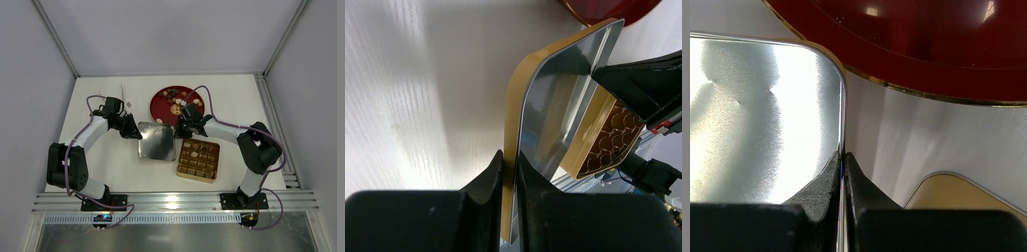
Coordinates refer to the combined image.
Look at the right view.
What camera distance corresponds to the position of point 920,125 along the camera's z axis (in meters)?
0.16

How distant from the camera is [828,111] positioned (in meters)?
0.15

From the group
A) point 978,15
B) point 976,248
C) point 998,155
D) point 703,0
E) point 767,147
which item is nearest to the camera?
point 976,248

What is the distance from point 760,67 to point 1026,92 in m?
0.13

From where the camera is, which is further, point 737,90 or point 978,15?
point 737,90

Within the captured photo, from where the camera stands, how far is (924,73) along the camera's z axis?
13.5cm

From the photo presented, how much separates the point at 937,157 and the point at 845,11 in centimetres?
10.0

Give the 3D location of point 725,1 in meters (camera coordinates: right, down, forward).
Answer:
(-0.096, -0.090, 0.191)

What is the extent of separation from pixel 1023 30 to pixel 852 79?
91 millimetres

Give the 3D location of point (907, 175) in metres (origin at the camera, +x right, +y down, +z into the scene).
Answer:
(0.032, 0.032, 0.178)

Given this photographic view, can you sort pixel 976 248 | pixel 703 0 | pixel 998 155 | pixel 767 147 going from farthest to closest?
1. pixel 703 0
2. pixel 767 147
3. pixel 998 155
4. pixel 976 248

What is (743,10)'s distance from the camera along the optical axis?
0.19 metres

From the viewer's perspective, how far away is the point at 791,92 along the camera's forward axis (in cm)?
15.3

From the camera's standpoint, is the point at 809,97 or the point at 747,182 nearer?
the point at 809,97

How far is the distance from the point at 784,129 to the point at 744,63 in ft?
0.15

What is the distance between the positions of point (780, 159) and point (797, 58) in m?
0.07

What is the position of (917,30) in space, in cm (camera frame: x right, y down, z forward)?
(3.0, -4.8, 13.9)

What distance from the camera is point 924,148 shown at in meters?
0.17

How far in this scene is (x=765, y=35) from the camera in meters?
0.19

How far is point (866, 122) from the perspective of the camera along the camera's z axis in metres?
0.18

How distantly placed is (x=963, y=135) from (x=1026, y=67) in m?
0.04

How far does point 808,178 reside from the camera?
171mm
